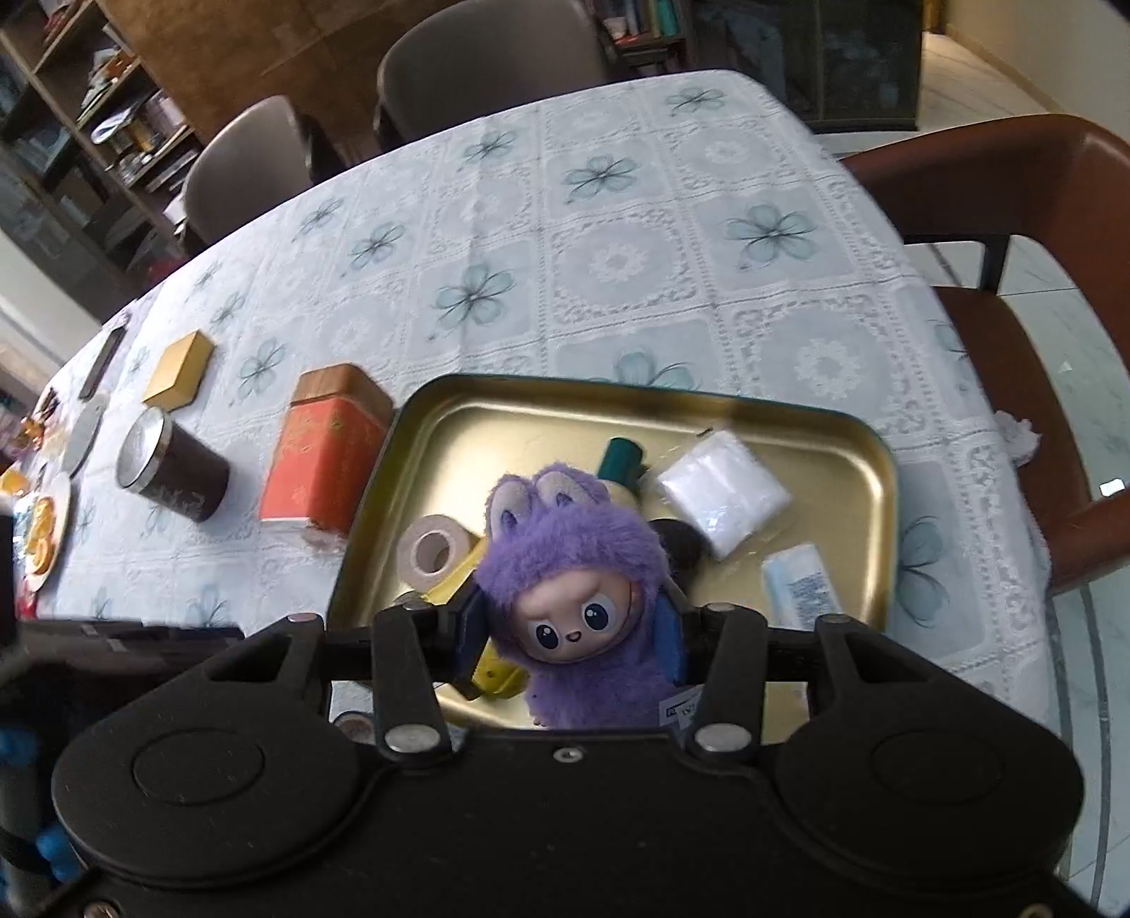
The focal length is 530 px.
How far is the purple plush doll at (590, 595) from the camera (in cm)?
12.4
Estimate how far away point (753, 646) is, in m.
0.080
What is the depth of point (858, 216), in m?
0.351
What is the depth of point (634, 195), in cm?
42.6
